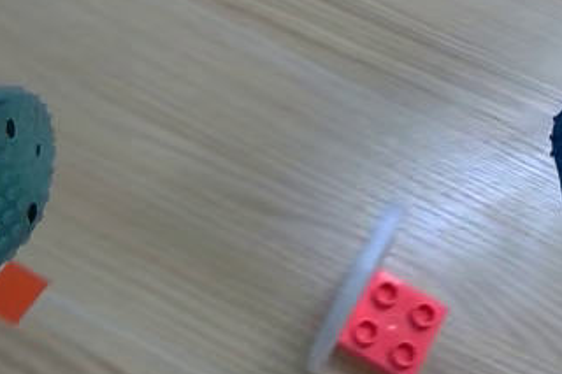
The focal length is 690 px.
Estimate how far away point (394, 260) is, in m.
0.291
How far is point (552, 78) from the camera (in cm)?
33.9
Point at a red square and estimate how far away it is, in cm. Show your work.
Position in the image: (394, 323)
Edge pixels: (373, 364), (414, 288)
Size in pixels = sqrt((414 - 373)**2 + (364 - 288)**2) = 86 px
Actual size ~ 3.2 cm
Distance = focal length * actual size / size in pixels = 690 * 3.2 / 86 = 25.7 cm
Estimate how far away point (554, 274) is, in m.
0.296
